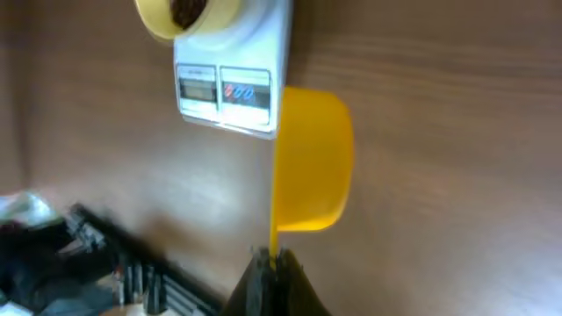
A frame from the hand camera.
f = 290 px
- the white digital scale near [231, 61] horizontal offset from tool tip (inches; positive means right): -2.0
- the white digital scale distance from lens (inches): 11.8
